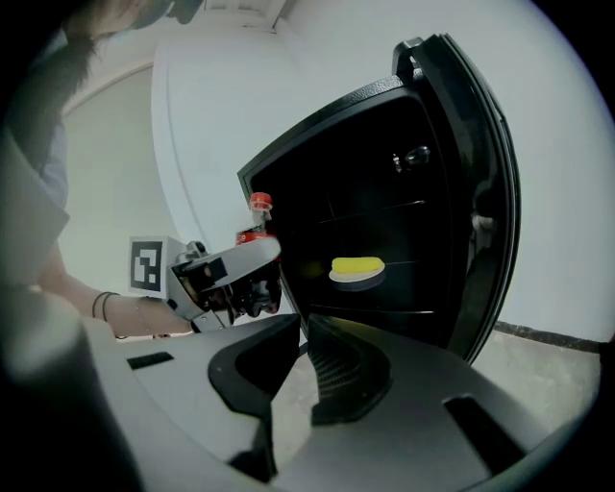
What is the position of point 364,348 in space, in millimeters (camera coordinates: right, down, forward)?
(29, 54, 62)

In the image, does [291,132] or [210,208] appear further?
[210,208]

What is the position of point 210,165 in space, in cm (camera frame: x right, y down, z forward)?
(-45.3, -36.7, 56.1)

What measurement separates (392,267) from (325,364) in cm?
42.9

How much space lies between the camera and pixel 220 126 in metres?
0.549

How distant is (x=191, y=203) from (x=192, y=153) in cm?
24.6

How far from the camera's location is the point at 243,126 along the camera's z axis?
1.874ft

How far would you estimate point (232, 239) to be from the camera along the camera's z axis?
64.1cm

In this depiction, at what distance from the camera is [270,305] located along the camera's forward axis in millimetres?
171

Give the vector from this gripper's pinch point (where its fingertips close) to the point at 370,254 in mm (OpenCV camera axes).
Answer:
(221, -18, 366)

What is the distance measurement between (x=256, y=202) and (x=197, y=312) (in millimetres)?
149

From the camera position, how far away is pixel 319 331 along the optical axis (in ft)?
0.296

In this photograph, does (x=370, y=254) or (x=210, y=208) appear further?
(x=210, y=208)

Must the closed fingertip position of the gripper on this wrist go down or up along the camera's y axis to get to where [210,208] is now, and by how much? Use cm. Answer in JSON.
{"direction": "up", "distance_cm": 21.7}

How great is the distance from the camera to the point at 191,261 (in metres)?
0.124

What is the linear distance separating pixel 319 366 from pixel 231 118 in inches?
38.07

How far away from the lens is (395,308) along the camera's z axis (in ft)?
0.903

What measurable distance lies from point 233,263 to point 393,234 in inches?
16.97

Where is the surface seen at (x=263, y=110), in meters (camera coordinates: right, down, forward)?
(-0.195, -0.593, 0.501)

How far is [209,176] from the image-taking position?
1.857ft

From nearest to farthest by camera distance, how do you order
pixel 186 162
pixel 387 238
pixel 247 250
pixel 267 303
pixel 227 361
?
pixel 227 361 → pixel 247 250 → pixel 267 303 → pixel 387 238 → pixel 186 162

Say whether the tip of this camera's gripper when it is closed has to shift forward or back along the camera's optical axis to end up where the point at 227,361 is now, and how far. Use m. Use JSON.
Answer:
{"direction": "back", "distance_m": 0.060}

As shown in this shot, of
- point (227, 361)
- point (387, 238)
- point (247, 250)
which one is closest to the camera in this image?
point (227, 361)

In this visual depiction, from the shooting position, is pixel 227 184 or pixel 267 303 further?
pixel 227 184

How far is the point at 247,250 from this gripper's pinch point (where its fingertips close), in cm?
7.3

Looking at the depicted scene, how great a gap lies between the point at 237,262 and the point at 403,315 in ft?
1.077

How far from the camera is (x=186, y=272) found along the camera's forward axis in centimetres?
12.0
